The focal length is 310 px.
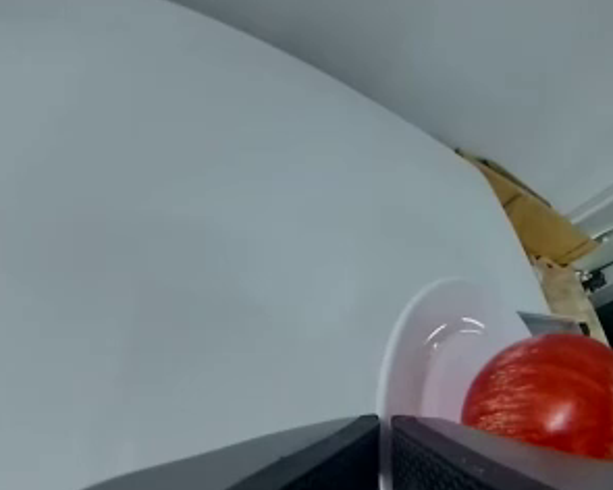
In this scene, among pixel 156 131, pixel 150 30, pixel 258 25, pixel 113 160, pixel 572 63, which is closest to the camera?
pixel 113 160

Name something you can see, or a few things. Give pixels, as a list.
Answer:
- plate [422,354]
- apple [547,393]

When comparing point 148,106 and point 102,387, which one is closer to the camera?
point 102,387

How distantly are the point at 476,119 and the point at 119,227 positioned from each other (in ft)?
2.514

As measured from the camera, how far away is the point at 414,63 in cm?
53.1

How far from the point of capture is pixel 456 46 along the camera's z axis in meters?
0.502

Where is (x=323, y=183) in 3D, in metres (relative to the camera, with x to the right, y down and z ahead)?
(0.014, -0.055, 0.279)

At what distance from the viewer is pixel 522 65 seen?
0.529m

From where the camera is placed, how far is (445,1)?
0.425 meters

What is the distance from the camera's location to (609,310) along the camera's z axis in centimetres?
297.8

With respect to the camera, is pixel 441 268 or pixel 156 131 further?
pixel 441 268

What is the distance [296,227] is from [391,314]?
0.325 feet

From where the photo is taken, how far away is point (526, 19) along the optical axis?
438 mm

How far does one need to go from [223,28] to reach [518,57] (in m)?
0.577

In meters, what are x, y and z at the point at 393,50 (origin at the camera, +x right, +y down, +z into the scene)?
(0.142, -0.355, 0.507)

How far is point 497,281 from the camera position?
35.4 centimetres

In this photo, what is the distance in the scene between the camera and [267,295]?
192mm

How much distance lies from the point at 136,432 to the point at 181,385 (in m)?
0.030
